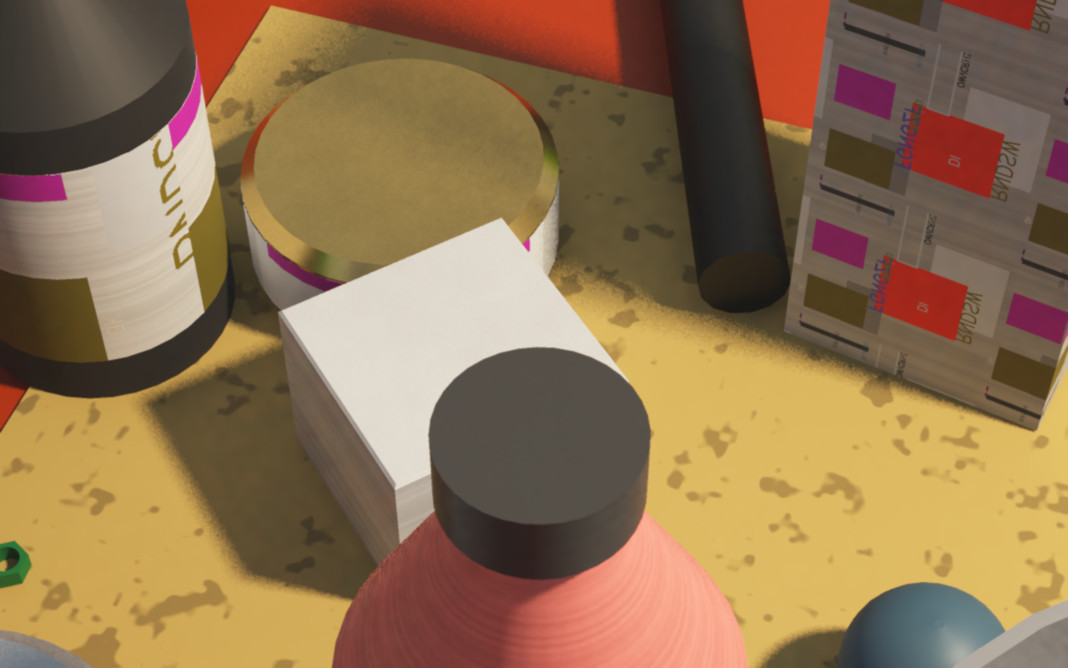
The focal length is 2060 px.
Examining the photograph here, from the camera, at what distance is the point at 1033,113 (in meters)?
0.46

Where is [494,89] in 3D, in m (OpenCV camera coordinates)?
(-0.011, -0.067, 0.563)

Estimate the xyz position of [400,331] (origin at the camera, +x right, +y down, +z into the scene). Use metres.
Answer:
(-0.032, -0.001, 0.486)

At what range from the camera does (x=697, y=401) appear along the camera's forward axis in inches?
21.17

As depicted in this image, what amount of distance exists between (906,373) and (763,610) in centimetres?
8.3

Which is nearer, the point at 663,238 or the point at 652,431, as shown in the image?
the point at 652,431

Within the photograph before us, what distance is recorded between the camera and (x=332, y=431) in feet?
1.61

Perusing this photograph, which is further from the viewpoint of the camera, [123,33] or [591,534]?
[123,33]

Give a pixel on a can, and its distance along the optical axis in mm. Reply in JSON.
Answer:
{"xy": [392, 174], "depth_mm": 542}

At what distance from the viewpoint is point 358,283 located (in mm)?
496

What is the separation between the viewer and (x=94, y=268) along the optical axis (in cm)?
50.1

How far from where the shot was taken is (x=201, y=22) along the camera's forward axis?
25.03 inches

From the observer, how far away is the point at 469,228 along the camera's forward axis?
1.738 feet

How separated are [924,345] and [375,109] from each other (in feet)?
0.52

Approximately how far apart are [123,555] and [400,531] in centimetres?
8.0

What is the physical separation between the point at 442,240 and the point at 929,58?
0.14 meters

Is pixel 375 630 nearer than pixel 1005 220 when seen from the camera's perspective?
Yes

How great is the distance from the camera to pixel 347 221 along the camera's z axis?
1.743 ft
